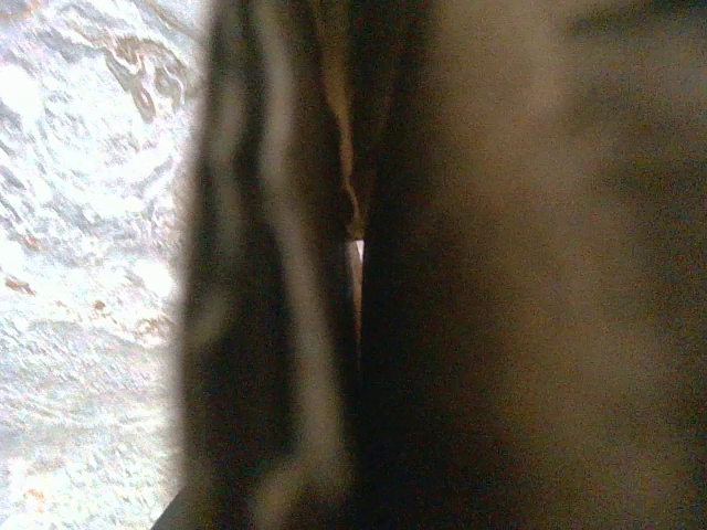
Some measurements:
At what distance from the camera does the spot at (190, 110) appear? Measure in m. 0.259 m
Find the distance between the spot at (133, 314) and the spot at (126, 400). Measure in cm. 4.3 cm
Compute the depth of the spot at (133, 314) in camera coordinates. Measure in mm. 223 mm
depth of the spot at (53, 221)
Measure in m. 0.203 m
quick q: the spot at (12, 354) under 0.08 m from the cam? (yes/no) no
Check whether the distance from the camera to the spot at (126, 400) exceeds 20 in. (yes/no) no
